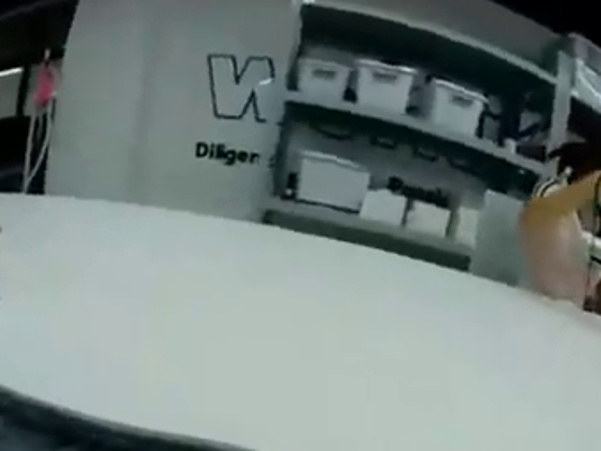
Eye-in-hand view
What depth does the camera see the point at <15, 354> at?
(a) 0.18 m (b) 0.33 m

(a) 0.18 m

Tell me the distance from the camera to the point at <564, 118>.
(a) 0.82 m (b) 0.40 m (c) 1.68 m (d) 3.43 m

(a) 0.82 m

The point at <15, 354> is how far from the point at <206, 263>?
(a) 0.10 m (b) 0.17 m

(b) 0.17 m

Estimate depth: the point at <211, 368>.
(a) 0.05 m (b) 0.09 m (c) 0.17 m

(c) 0.17 m

